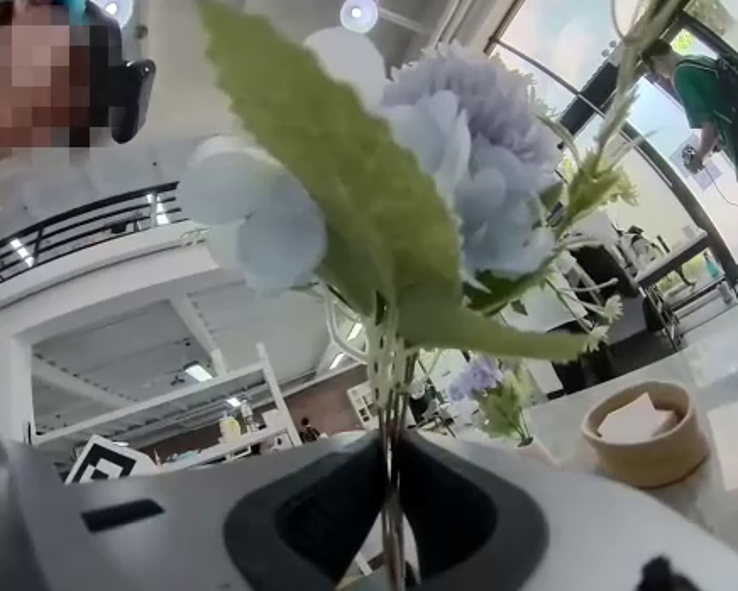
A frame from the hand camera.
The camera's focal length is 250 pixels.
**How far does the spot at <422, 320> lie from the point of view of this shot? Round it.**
9 centimeters

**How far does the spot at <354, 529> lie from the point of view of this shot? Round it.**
7 centimeters

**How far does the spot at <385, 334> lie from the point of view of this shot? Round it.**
10 centimeters

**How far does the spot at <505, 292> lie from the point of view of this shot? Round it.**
10 centimeters

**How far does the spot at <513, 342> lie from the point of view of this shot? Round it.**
9 centimeters

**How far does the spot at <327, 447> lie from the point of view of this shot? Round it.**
8 centimeters

